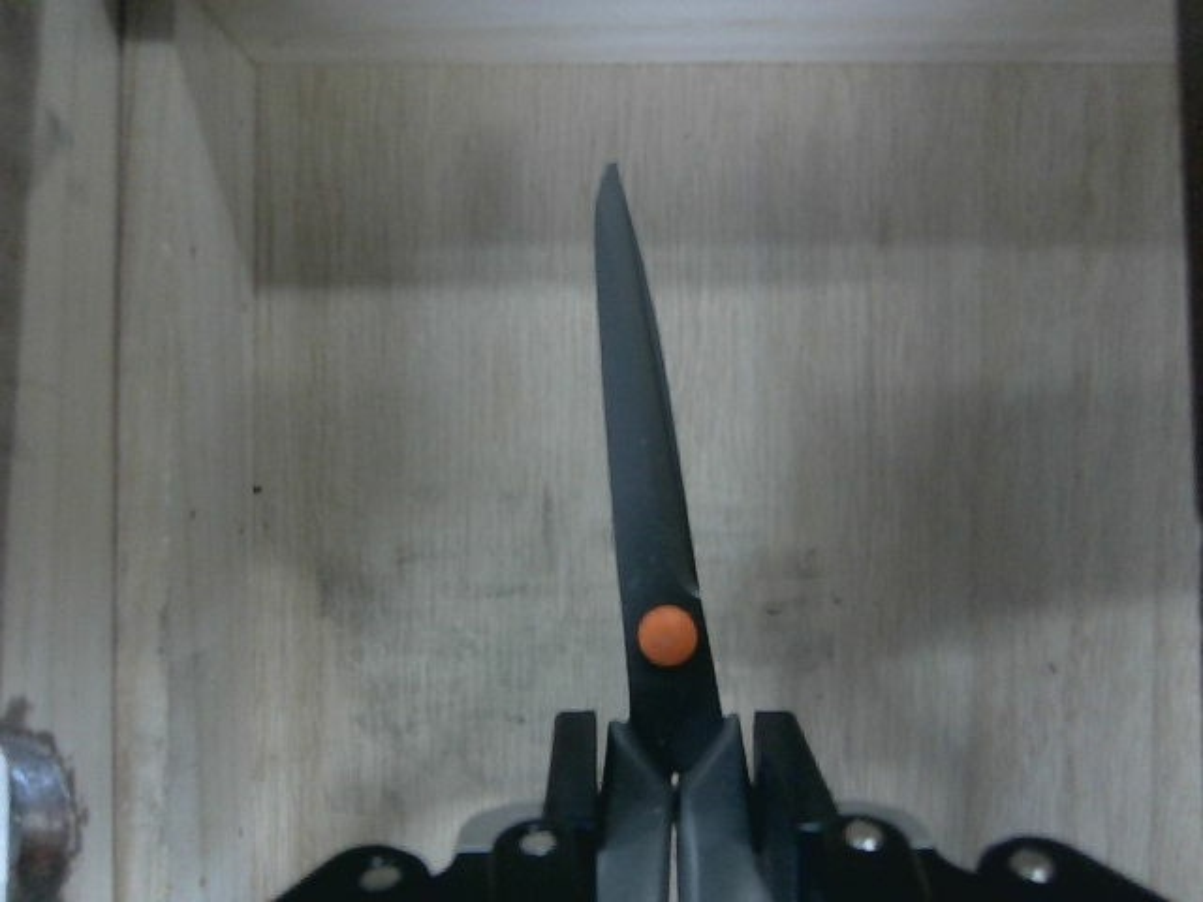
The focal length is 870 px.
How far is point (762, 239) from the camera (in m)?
0.19
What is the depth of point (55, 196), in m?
0.14
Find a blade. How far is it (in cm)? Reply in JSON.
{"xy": [673, 699], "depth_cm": 14.7}
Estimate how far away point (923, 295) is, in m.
0.19
